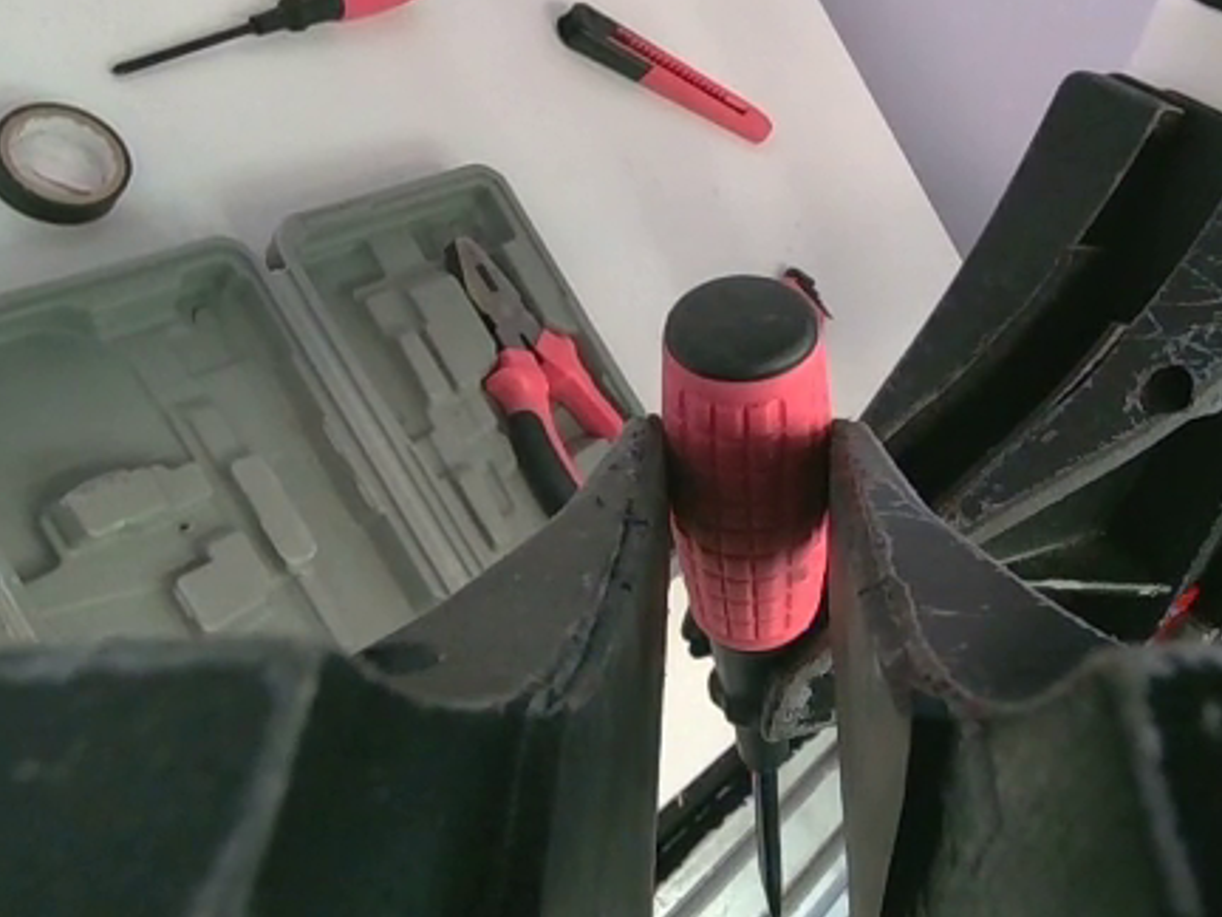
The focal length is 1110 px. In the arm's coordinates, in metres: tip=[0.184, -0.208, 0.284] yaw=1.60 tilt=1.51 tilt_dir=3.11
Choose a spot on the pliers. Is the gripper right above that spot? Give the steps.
Pliers: at (541, 375)
Where the gripper would land: (99, 788)
Gap right in the image ≈ 0.113 m
Gap up in the image ≈ 0.176 m
Image right, in the arm's axes = (cos(yaw), sin(yaw)) = (cos(1.60), sin(1.60)) = (-0.029, 1.000)
Image up, in the arm's axes = (-sin(yaw), cos(yaw)) = (-1.000, -0.029)
Move = gap right · image right + gap up · image up = 0.113 · (-0.029, 1.000) + 0.176 · (-1.000, -0.029) = (-0.179, 0.108) m
Target = tip + move = (0.184, -0.208) + (-0.179, 0.108) = (0.005, -0.100) m
Distance to move = √((-0.179)² + 0.108²) = 0.209 m
Lined up (within 0.02 m)? 0.209 ≥ 0.02, so no
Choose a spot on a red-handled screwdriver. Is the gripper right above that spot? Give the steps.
Red-handled screwdriver: at (748, 403)
Where the gripper would land: (99, 788)
Gap right in the image ≈ -0.016 m (measured parallel to the ground, though from here the point appears right of the landing spot)
Gap up in the image ≈ -0.007 m (measured parallel to the ground, though from here the point appears above the landing spot)
Image right, in the arm's axes = (cos(yaw), sin(yaw)) = (cos(1.60), sin(1.60)) = (-0.029, 1.000)
Image up, in the arm's axes = (-sin(yaw), cos(yaw)) = (-1.000, -0.029)
Move = gap right · image right + gap up · image up = -0.016 · (-0.029, 1.000) + (-0.007) · (-1.000, -0.029) = (0.007, -0.016) m
Target = tip + move = (0.184, -0.208) + (0.007, -0.016) = (0.191, -0.224) m
Distance to move = √(0.007² + (-0.016)²) = 0.017 m
Lined up (within 0.02 m)? 0.017 < 0.02, so yes
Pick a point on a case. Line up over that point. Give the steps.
Case: at (196, 440)
Where the gripper would land: (99, 788)
Gap right in the image ≈ -0.005 m (measured parallel to the ground, though from here the point appears right of the landing spot)
Gap up in the image ≈ 0.109 m
Image right, in the arm's axes = (cos(yaw), sin(yaw)) = (cos(1.60), sin(1.60)) = (-0.029, 1.000)
Image up, in the arm's axes = (-sin(yaw), cos(yaw)) = (-1.000, -0.029)
Move = gap right · image right + gap up · image up = -0.005 · (-0.029, 1.000) + 0.109 · (-1.000, -0.029) = (-0.109, -0.008) m
Target = tip + move = (0.184, -0.208) + (-0.109, -0.008) = (0.075, -0.216) m
Distance to move = √((-0.109)² + (-0.008)²) = 0.109 m
Lined up before the move (within 0.02 m)? 0.109 ≥ 0.02, so no
